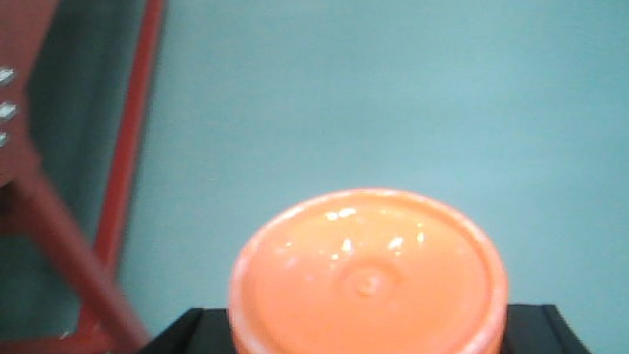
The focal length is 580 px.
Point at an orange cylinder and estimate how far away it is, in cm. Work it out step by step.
Location: (369, 311)
Edge pixels: (232, 337), (502, 337)
Size in the image = 502 - 232 = 270 px
Actual size ~ 5.2 cm
Distance = focal length * actual size / size in the image = 580 * 5.2 / 270 = 11.2 cm
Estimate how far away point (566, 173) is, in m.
1.507
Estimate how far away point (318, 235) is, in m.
0.128
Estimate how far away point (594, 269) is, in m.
1.320
